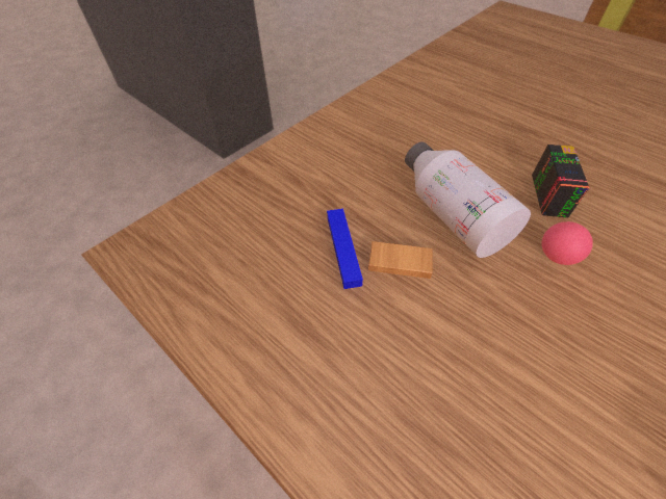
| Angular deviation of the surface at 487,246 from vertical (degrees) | 0 |
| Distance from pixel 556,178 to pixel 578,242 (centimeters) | 7.9 |
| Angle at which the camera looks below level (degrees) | 52 |
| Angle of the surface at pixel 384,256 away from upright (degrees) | 90 |
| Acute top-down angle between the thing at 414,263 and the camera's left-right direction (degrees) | 9 |
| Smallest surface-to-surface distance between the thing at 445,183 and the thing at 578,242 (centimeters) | 1.9 |
